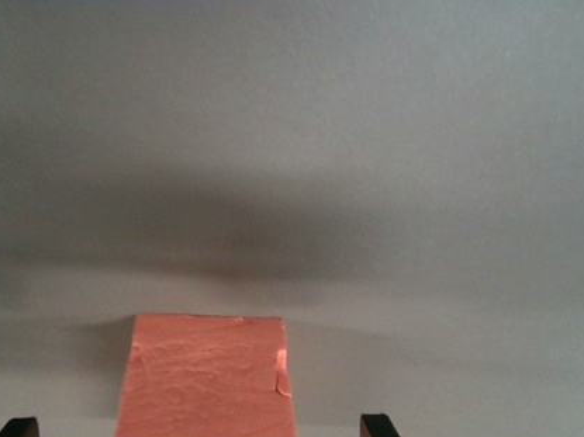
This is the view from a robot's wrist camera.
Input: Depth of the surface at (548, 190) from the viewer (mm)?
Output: 187 mm
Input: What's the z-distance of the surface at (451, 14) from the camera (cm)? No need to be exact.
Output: 15 cm
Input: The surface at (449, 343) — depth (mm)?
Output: 223 mm
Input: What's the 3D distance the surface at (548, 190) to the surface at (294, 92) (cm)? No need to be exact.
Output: 9 cm
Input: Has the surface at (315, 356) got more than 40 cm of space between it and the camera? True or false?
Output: false
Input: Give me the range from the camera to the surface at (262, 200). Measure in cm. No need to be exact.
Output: 18 cm
